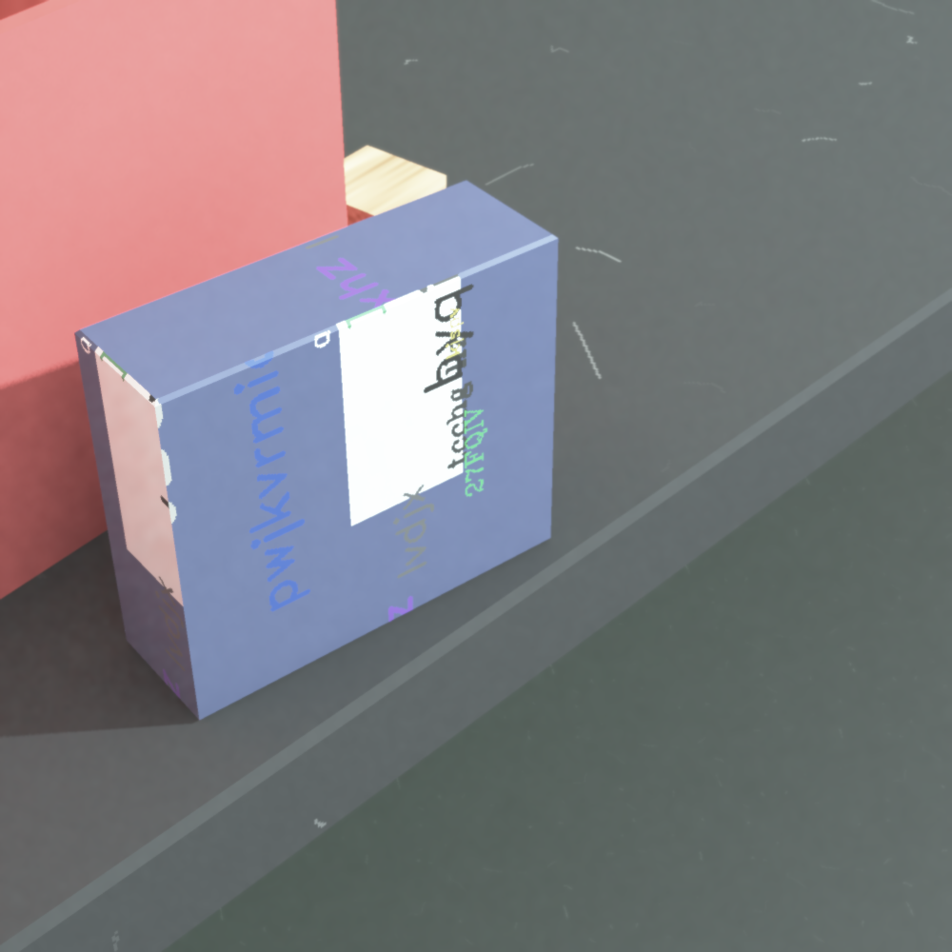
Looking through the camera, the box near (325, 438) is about 34.2 centimeters away.
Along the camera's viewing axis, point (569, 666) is 141.1 centimeters out.
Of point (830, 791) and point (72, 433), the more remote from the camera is point (830, 791).
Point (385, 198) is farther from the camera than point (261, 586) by 11.7 centimeters.
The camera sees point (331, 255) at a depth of 34.9 centimeters.
